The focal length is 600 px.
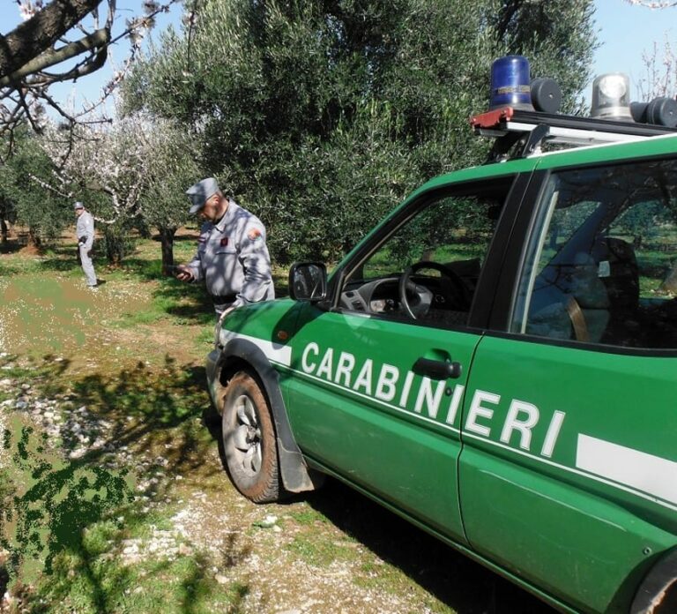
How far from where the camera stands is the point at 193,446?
474cm

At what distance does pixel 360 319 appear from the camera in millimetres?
2895

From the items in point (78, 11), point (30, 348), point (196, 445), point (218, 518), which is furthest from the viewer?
point (30, 348)

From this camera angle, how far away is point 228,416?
4.00 metres

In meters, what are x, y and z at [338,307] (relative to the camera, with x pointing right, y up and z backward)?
(0.00, 0.00, -3.10)

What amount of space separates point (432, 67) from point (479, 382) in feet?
23.4

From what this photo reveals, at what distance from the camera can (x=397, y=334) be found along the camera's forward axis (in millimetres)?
2621

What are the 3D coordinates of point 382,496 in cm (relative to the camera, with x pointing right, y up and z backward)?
(20, -87, -280)

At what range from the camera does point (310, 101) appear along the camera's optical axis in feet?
27.4

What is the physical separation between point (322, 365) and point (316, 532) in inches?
45.4

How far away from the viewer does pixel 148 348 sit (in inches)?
325

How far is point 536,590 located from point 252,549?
1.74m

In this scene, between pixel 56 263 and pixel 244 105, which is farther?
pixel 56 263

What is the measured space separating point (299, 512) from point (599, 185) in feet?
8.66

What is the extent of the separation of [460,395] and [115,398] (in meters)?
4.54

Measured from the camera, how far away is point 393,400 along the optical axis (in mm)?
2582

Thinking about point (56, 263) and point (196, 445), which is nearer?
point (196, 445)

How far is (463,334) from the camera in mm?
2352

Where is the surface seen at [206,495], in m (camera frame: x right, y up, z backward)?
(-0.86, -1.23, -3.94)

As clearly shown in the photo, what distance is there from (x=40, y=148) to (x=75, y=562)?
2064cm

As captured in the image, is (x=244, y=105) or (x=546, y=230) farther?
(x=244, y=105)

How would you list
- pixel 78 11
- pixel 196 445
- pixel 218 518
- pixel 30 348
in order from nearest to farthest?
pixel 78 11 < pixel 218 518 < pixel 196 445 < pixel 30 348

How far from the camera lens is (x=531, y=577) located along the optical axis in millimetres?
2104
